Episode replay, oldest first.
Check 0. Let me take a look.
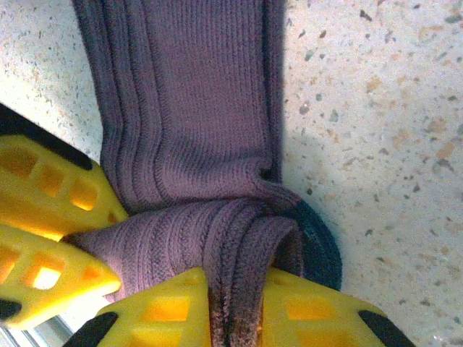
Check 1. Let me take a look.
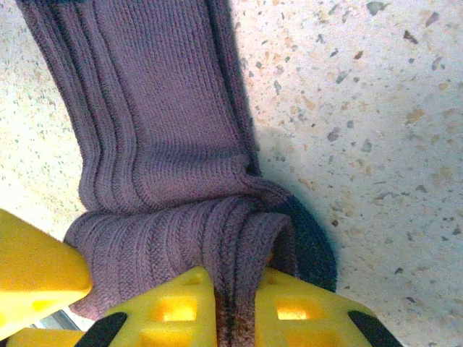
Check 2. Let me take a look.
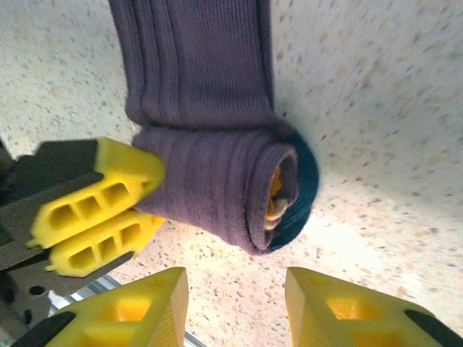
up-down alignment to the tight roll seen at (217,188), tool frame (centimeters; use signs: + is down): -1.5
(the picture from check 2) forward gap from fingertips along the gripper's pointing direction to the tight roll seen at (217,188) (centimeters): 3.7
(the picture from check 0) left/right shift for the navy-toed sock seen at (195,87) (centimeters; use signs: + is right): -1.5
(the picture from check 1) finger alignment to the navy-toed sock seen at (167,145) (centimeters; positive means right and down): -2.7, -3.3
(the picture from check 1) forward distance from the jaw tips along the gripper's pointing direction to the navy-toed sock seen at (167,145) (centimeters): 3.8
